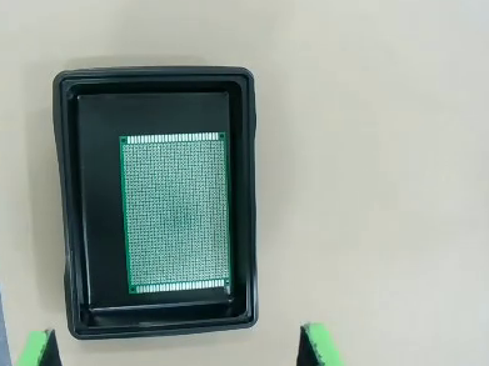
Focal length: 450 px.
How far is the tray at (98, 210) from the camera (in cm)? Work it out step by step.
Physical span: about 19.0 cm
Edges: (152, 68), (163, 333)
Apparent span = sqrt((163 - 152)^2 + (333 - 68)^2) = 265 px
Distance = focal length * physical span / apparent span = 450 * 19.0 / 265 = 32.3 cm
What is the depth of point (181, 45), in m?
0.331
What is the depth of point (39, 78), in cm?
31.9
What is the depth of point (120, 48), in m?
0.325
